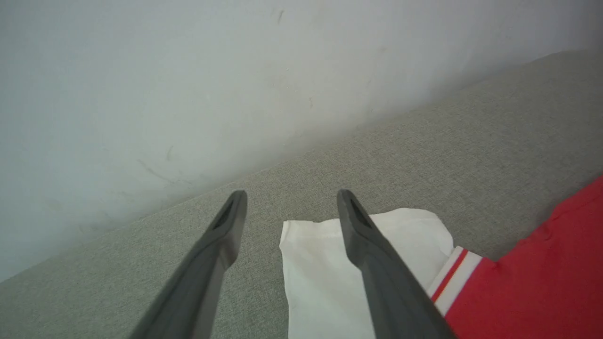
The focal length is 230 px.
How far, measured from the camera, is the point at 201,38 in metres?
0.254

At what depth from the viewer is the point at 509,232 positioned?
0.635 feet

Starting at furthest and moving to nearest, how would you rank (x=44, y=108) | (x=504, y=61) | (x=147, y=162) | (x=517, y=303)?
1. (x=504, y=61)
2. (x=147, y=162)
3. (x=44, y=108)
4. (x=517, y=303)

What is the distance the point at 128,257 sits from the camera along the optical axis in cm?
24.0

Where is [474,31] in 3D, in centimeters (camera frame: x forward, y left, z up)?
(36.9, -29.1, 22.0)

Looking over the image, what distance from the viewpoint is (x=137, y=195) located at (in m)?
0.384

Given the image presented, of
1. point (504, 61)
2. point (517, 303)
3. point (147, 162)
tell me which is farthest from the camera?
point (504, 61)

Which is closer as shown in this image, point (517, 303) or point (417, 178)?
point (517, 303)

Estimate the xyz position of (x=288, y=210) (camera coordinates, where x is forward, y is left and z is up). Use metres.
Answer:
(0.247, 0.011, -0.050)

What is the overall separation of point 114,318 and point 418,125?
39.6 cm

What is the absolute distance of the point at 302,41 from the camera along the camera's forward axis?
293 millimetres

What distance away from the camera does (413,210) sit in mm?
219

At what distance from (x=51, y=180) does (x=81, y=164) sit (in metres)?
0.053

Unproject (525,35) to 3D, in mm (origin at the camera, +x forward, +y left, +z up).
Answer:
(413, -431, 244)

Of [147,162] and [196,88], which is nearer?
[196,88]

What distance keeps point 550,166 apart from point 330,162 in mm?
235

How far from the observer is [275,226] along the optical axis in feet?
0.775

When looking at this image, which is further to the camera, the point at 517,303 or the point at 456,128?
the point at 456,128

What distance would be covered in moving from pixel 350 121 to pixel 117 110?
350mm

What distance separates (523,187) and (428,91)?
10.68 inches

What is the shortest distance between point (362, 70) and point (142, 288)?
38.6 cm

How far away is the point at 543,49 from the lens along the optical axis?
45.9cm

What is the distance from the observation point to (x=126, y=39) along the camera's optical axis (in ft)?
0.757
